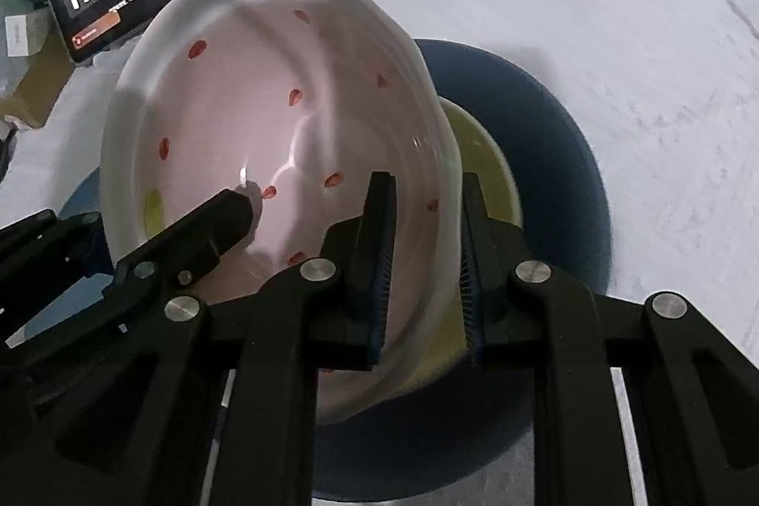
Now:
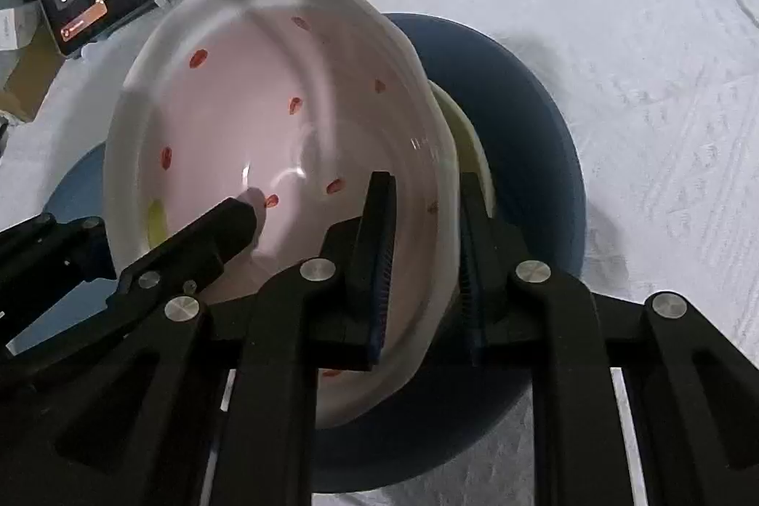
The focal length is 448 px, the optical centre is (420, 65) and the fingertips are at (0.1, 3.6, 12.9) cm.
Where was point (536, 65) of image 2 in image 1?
[556, 88]
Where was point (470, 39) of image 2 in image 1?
[490, 63]
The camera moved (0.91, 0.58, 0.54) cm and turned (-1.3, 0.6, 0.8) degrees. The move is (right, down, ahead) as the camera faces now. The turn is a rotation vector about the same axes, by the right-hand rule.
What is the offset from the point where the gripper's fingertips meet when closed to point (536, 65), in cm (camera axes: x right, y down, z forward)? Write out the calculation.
Same point in image 1: (556, 88)
Lens distortion: too large to triangulate
Depth ≈ 23.7 cm
Right of the camera ≈ 6.3 cm
Down from the camera ≈ 0.0 cm
Offset = (right, down, depth) - fingertips = (6.3, 0.0, 23.7) - (0.1, 3.6, 12.9) = (6.2, -3.6, 10.8) cm
Is that point where the fingertips would close? no
